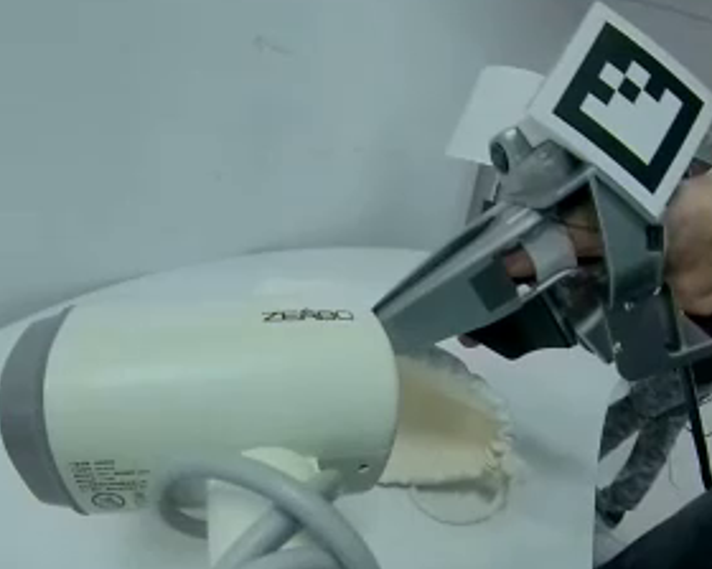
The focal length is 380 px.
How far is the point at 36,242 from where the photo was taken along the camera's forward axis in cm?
35.2

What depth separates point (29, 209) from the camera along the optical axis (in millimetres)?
339

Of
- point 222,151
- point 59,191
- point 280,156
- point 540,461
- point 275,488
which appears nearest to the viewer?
point 275,488

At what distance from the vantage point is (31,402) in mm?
77

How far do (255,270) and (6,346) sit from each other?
0.341 m

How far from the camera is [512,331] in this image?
241 millimetres

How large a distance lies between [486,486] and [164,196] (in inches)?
19.38

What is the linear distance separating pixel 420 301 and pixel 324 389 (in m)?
0.106

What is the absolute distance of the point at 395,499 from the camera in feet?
0.711

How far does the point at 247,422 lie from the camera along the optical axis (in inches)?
3.51

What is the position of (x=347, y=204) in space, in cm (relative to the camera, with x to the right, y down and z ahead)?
(-1.6, -16.3, 80.7)

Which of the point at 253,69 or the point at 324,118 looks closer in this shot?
the point at 253,69

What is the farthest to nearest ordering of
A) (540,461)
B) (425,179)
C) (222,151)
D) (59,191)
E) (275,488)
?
(425,179)
(222,151)
(59,191)
(540,461)
(275,488)

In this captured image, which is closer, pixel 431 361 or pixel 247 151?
pixel 431 361

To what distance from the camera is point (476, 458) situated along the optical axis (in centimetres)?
22.6

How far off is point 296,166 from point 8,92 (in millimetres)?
434

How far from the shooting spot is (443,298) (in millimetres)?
192

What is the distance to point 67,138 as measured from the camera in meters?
0.359

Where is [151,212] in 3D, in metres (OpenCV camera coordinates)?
(-0.259, -0.107, 0.469)

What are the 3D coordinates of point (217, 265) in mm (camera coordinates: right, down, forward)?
(-201, -34, 552)

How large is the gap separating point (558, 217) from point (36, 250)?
0.476 meters

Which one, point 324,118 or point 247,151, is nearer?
point 247,151

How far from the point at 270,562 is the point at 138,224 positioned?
495 millimetres
